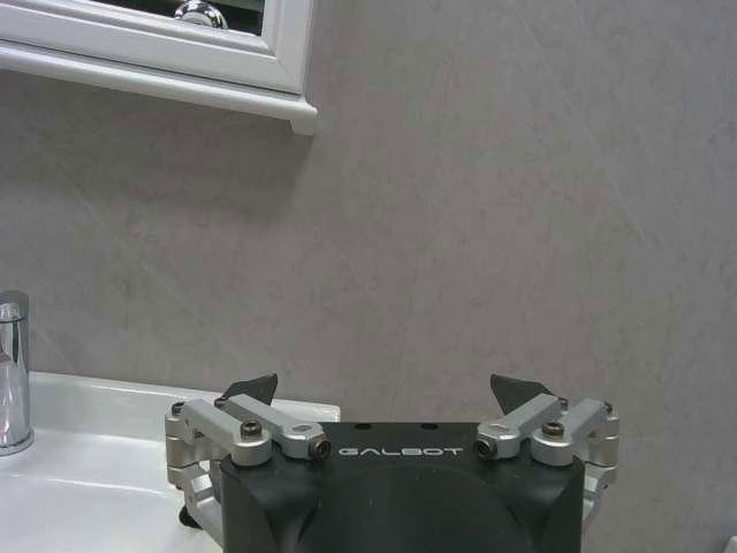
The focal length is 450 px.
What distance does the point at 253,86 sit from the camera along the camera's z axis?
47.6cm

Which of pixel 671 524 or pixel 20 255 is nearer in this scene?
pixel 20 255

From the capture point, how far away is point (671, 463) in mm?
748

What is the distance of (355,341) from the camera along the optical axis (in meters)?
0.65

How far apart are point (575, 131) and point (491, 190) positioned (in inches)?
5.82

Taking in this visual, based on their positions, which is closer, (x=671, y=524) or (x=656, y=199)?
(x=656, y=199)

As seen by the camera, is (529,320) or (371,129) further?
(529,320)

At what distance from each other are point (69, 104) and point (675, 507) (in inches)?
43.62

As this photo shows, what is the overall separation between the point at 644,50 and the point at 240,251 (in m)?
0.63

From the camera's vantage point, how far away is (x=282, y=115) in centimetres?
48.7

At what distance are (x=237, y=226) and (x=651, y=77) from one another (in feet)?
2.04

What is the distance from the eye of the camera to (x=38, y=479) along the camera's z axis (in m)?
0.52

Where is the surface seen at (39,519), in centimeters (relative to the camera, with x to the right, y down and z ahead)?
(-35.7, 26.4, 49.4)

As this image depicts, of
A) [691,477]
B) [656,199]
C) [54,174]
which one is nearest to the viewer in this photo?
[54,174]

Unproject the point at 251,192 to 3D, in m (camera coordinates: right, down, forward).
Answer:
(-0.147, -0.116, 0.599)

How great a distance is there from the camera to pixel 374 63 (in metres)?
0.59

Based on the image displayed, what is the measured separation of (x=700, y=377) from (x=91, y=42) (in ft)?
3.13

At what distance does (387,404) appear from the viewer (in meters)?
0.67

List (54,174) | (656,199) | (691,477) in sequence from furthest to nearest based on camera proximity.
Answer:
(691,477)
(656,199)
(54,174)

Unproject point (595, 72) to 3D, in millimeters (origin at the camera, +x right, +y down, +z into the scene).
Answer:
(328, -293, 627)

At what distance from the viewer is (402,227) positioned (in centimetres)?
63.1

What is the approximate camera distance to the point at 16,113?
556mm

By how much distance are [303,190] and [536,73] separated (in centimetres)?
35.9
